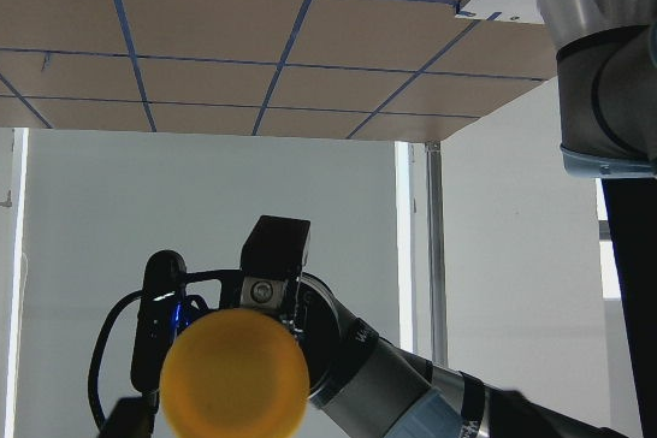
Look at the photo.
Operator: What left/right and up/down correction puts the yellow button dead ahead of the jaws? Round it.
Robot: left 2 cm, up 1 cm
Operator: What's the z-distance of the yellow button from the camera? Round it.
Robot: 16 cm
